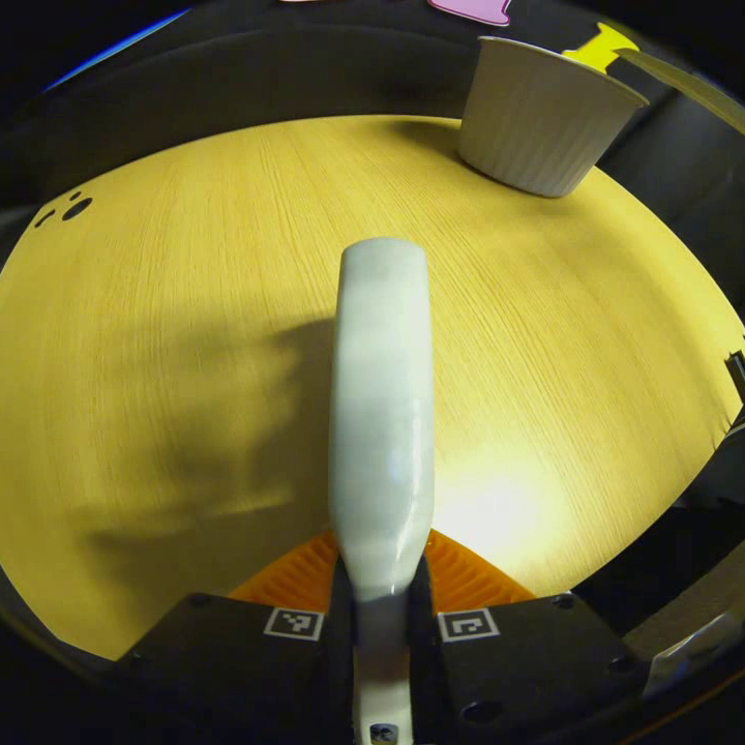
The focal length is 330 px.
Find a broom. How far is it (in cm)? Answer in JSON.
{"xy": [383, 414], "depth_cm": 9.7}
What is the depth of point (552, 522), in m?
0.17
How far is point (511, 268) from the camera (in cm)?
22.9
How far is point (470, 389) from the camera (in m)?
0.19
